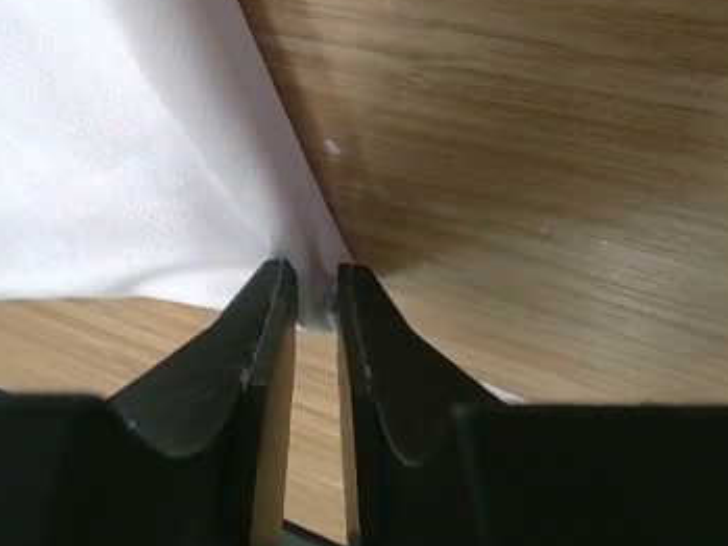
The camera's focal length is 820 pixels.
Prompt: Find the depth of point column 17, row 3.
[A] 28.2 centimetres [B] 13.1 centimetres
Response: B

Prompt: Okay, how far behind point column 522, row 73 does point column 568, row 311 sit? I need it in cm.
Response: 2.8 centimetres

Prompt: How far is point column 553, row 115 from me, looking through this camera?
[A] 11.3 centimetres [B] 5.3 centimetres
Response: A

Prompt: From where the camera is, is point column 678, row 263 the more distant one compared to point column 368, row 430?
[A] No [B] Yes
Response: B

